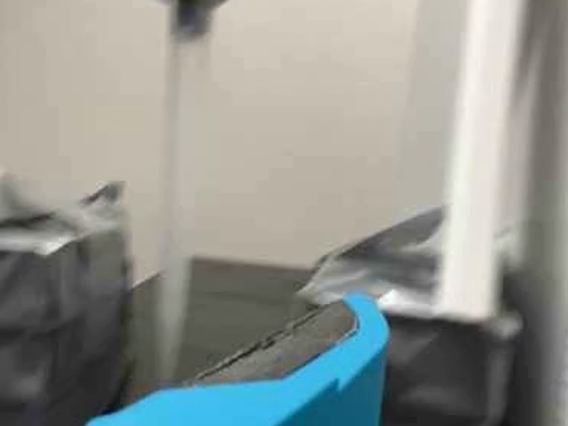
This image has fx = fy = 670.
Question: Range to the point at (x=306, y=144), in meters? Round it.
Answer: About 0.80 meters.

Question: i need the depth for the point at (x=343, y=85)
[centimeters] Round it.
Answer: It's about 78 centimeters away.

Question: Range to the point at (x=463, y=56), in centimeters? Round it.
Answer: Maybe 26 centimeters.

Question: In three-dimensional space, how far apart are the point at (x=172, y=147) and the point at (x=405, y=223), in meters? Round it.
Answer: Around 0.11 meters.

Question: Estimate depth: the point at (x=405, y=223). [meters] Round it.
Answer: About 0.32 meters.

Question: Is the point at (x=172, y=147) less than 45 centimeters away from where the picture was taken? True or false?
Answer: true

